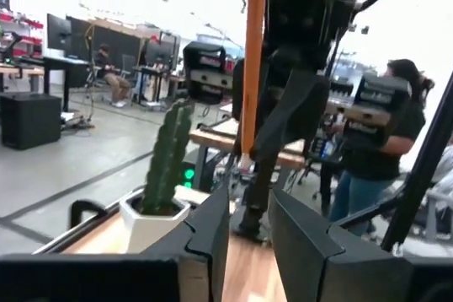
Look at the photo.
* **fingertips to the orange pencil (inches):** 3.2
